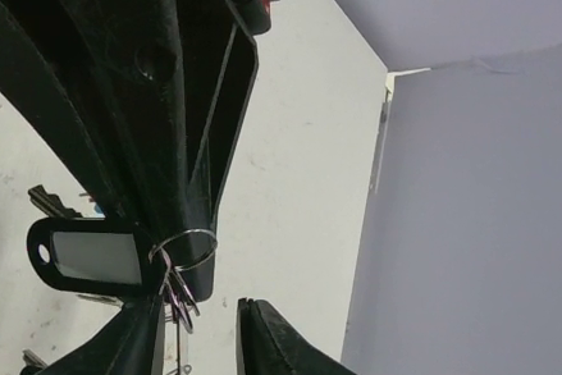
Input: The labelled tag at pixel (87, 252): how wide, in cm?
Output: 2.1 cm
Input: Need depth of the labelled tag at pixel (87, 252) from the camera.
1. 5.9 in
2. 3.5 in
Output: 1
